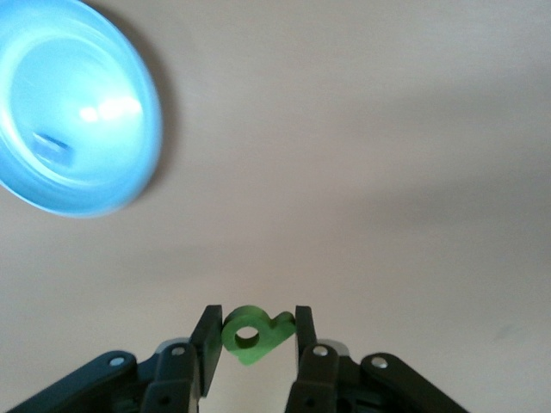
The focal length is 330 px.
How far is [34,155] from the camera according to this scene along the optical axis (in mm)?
338

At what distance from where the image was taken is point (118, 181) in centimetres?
33.3

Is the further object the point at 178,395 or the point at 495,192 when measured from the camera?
the point at 495,192

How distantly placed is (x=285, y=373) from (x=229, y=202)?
22.6cm

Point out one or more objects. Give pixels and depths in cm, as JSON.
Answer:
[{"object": "blue plate", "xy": [73, 112], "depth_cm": 32.3}]

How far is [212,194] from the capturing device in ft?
1.117

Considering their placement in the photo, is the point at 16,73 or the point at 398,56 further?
the point at 16,73

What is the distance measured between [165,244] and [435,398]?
0.320m

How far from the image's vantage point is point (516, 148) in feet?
0.980

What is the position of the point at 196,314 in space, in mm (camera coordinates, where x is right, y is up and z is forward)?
(-96, -123, 391)

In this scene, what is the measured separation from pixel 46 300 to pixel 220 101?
0.328 meters

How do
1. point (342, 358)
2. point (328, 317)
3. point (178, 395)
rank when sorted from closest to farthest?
point (178, 395)
point (342, 358)
point (328, 317)

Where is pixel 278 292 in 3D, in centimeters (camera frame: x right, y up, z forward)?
(0.0, -9.1, 37.0)

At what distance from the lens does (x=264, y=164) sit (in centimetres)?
32.5

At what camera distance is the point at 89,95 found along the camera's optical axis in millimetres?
316

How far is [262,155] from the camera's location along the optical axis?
1.059ft

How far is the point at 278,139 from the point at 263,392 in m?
0.316

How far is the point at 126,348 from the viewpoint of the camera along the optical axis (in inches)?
16.48
